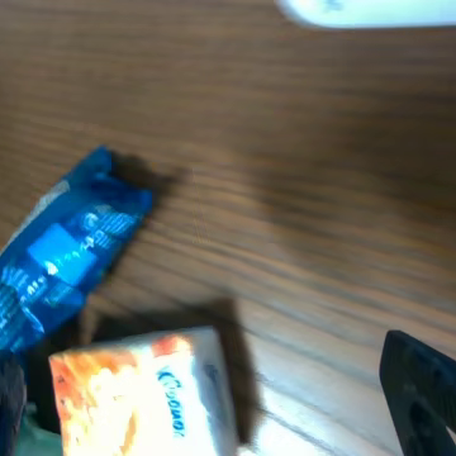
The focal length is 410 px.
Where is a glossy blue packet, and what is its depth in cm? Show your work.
Pixel: (70, 240)
Endpoints: (3, 250), (81, 307)
Apparent size = sqrt((81 - 3)^2 + (307 - 250)^2) = 97 px
Physical size ≈ 4.1 cm
Depth = focal length * physical size / apparent size = 410 * 4.1 / 97 = 17.3 cm
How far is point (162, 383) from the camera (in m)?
0.144
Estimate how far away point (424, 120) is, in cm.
13.7
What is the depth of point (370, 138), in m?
0.145
